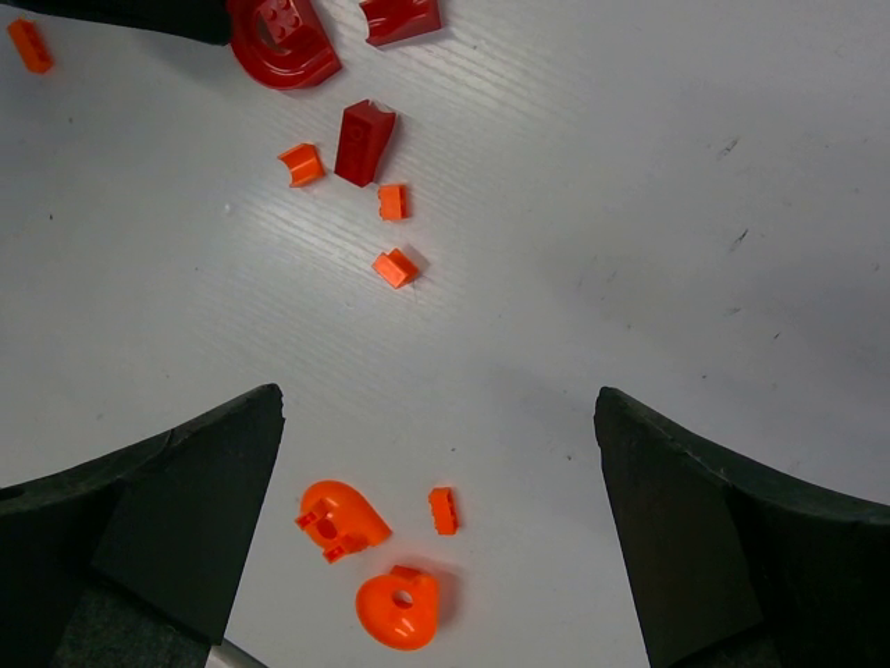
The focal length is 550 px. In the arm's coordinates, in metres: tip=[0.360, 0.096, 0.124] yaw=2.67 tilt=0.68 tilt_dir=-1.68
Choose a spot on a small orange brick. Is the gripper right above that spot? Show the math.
Small orange brick: at (394, 265)
Where the gripper would land: (515, 314)
Gap right in the image ≈ -0.053 m
Gap up in the image ≈ 0.023 m
Image right, in the arm's axes = (cos(yaw), sin(yaw)) = (cos(2.67), sin(2.67)) = (-0.891, 0.454)
Image up, in the arm's axes = (-sin(yaw), cos(yaw)) = (-0.454, -0.891)
Move = gap right · image right + gap up · image up = -0.053 · (-0.891, 0.454) + 0.023 · (-0.454, -0.891) = (0.037, -0.045) m
Target = tip + move = (0.360, 0.096) + (0.037, -0.045) = (0.397, 0.051) m
Length of the move = √(0.037² + (-0.045)²) = 0.058 m
Lined up (within 0.02 m)? 0.058 ≥ 0.02, so no
